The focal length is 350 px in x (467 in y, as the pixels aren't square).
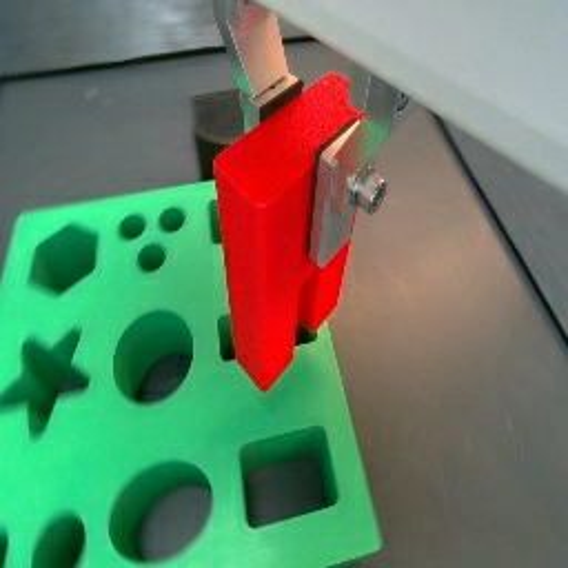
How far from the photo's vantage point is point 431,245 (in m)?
0.337

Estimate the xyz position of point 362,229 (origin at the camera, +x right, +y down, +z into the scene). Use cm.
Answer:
(8.5, -4.2, 34.5)

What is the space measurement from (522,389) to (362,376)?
0.127 m

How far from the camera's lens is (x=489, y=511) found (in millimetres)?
235

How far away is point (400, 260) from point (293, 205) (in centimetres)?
23.7

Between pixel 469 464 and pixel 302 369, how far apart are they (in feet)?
0.445

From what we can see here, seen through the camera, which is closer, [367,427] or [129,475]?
[129,475]

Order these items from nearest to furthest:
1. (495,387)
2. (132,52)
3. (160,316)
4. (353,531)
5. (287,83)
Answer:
1. (287,83)
2. (353,531)
3. (160,316)
4. (495,387)
5. (132,52)

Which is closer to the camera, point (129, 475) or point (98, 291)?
point (129, 475)

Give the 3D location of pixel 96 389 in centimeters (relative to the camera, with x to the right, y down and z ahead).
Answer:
(-11.4, 4.9, 21.8)

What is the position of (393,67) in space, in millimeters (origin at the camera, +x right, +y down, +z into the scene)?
(24, -34, 71)

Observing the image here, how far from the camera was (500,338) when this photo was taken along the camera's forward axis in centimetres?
29.3

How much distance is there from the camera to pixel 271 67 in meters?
0.129

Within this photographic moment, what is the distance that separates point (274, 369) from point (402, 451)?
135 mm

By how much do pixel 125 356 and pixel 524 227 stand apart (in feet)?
1.190

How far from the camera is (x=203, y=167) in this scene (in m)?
0.321

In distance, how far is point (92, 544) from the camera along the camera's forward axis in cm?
18.0

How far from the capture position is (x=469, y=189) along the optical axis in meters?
0.371

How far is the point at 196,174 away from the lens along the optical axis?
378mm

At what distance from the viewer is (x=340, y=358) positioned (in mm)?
284

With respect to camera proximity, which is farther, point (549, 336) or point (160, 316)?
point (549, 336)

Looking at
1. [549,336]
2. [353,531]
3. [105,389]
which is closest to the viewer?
[353,531]

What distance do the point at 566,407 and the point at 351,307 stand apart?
17.3 centimetres
